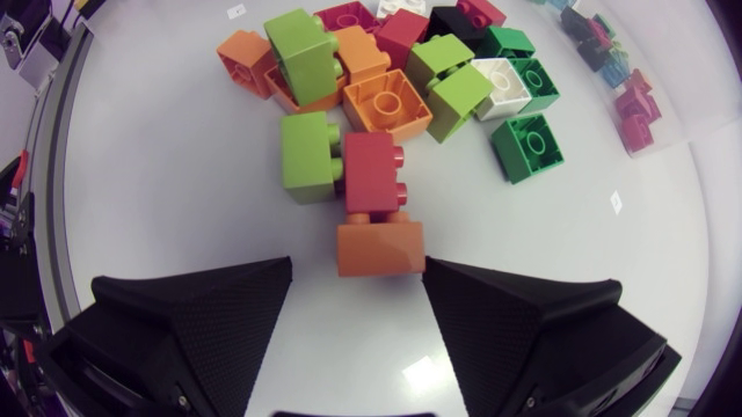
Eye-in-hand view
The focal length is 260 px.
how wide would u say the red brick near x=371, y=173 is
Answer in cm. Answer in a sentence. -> It's about 2.0 centimeters across.
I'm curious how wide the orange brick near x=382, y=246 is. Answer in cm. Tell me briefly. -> Around 1.9 centimeters, I'd say.
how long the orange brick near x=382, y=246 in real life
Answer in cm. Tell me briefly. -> Around 3.1 centimeters, longest side.
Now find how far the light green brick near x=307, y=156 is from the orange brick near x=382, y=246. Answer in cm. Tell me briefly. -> Roughly 4.4 centimeters in a straight line.
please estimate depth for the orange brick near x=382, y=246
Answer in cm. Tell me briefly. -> Roughly 9.3 centimeters from the viewpoint.
